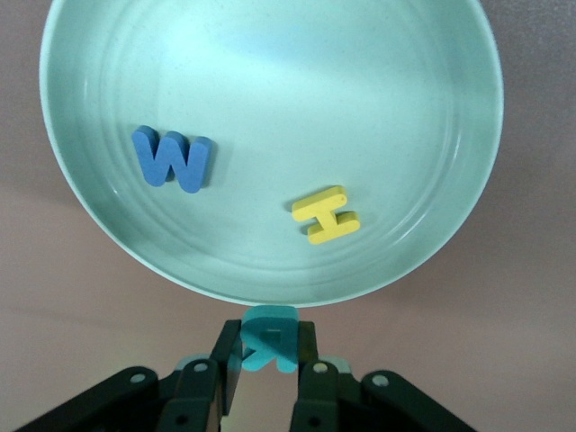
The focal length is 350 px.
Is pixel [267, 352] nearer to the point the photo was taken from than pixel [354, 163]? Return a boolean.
true
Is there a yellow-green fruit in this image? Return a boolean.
false
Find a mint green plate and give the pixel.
[432, 81]
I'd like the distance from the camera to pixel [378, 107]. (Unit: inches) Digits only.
6.5
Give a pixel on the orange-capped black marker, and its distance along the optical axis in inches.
can't see any orange-capped black marker
